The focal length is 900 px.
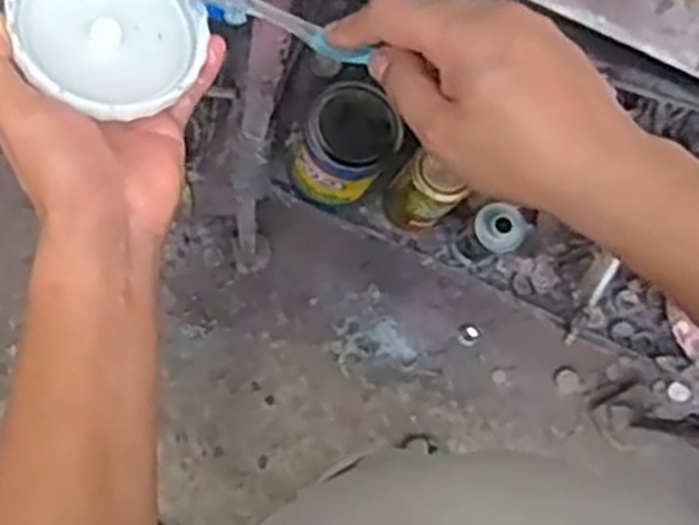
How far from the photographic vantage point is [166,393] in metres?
1.422

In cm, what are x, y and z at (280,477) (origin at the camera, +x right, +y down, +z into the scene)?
(-11.3, 34.3, 143.1)

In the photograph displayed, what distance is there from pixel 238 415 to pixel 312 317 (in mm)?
200

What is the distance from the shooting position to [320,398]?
1464 mm

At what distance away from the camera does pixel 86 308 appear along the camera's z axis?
39.3 centimetres

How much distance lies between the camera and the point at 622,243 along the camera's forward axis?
0.410m

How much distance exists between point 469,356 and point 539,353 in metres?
0.113

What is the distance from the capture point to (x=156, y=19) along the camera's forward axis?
0.459 m

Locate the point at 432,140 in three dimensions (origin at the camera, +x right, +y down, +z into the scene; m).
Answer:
(0.037, -0.056, 0.428)

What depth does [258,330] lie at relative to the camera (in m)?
1.460

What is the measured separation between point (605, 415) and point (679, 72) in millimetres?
1056

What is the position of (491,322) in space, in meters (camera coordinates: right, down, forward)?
(0.227, 0.099, 1.533)

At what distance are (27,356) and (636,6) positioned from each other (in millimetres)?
380

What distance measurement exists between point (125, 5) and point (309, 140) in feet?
1.750

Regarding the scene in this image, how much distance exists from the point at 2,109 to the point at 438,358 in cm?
117.9

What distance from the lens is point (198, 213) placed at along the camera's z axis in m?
1.471

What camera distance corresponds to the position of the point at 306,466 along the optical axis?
1.445 m

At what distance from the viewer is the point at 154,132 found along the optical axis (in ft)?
1.500
